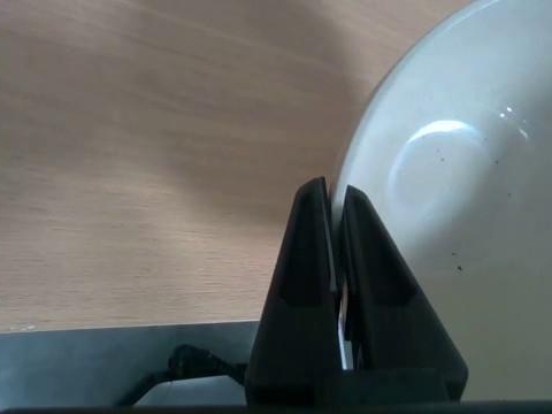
Any idea how far pixel (529, 40) is from the bowl at (535, 197), in cm? Return JSON.
Answer:
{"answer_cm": 6.7}
depth of the bowl at (535, 197)
Give it in cm. Return JSON.
Answer:
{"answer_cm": 15.4}
Any idea how far pixel (482, 262) is from pixel (219, 53), in cm? Return JSON.
Answer:
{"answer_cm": 15.4}
closest to cam between pixel (10, 209) and pixel (219, 53)? Return JSON.
Answer:
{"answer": "pixel (10, 209)"}
What's the camera depth reading for pixel (380, 37), in cm? Return JSON.
Answer:
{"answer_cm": 22.4}
depth of pixel (299, 24)
Give it in cm. Return JSON.
Answer:
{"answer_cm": 19.9}
